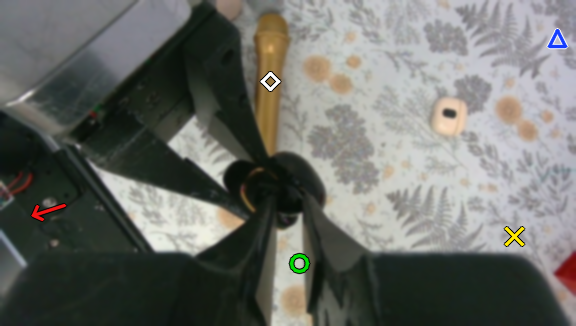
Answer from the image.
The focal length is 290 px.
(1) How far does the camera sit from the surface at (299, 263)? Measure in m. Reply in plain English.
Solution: Roughly 0.40 metres.
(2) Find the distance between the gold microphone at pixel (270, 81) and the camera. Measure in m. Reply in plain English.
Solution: About 0.39 metres.
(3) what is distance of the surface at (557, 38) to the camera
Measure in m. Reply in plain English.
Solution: It's 0.44 metres away.
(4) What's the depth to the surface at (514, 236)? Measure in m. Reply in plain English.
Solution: About 0.41 metres from the camera.
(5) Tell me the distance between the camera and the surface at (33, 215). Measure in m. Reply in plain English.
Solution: Somewhere near 0.39 metres.
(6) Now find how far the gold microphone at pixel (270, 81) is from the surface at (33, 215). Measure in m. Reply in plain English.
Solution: roughly 0.36 metres
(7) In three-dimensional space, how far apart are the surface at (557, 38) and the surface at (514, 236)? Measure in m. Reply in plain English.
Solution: Roughly 0.30 metres in a straight line.
